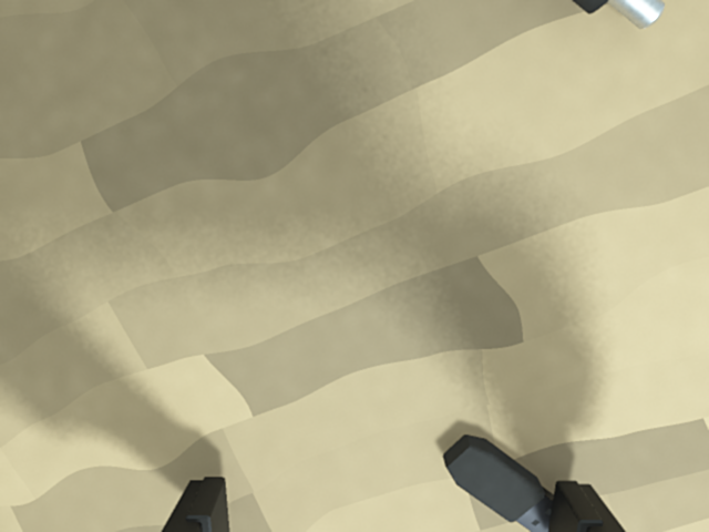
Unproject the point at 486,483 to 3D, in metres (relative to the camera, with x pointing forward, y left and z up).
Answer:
(0.124, -0.036, -0.060)

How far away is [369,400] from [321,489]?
0.111 feet

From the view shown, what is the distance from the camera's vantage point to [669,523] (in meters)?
0.14

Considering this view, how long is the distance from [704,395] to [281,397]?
0.382 feet

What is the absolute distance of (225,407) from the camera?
0.12m

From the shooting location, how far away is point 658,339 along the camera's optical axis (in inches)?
4.68

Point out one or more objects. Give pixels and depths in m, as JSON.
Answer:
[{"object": "USB stick", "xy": [499, 482], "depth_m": 0.124}]

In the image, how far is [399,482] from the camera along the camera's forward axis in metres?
0.13

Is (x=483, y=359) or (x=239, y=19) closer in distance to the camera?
(x=239, y=19)

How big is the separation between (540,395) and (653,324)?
34 millimetres

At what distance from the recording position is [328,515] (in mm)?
137

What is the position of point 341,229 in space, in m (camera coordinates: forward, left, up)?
(0.109, 0.003, 0.009)

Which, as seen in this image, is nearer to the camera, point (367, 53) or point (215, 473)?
point (367, 53)

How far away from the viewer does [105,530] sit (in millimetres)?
139

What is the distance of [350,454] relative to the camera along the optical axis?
13.0cm

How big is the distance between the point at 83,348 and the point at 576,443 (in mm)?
139

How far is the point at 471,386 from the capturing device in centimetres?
12.3
